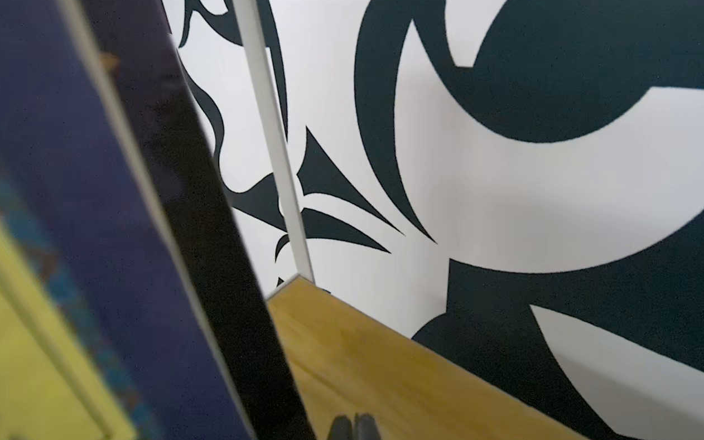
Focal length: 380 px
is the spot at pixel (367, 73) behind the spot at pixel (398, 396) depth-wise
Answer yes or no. Yes.
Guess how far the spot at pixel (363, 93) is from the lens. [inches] Roughly 10.0 in.
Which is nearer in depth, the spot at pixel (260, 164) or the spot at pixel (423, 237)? The spot at pixel (423, 237).
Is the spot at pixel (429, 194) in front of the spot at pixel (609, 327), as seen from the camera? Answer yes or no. No.
